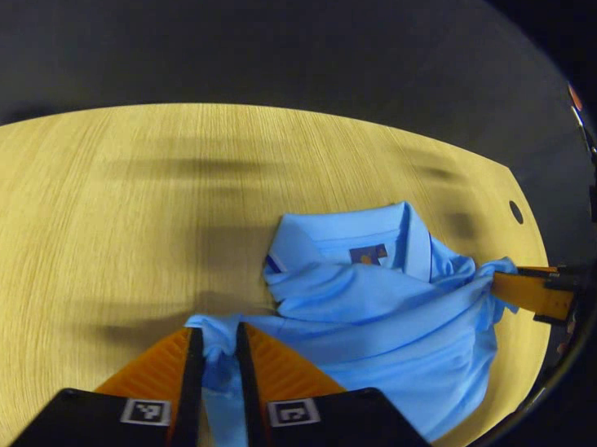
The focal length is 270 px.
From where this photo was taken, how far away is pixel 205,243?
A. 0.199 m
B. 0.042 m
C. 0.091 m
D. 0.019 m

A

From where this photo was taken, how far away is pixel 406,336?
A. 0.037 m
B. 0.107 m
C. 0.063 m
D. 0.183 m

D

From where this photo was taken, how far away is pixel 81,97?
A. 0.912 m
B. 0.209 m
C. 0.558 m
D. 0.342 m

B

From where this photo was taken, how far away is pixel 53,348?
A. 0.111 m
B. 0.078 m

A

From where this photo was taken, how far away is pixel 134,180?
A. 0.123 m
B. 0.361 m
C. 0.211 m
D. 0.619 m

C

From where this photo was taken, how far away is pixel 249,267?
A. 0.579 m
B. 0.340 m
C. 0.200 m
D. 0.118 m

C

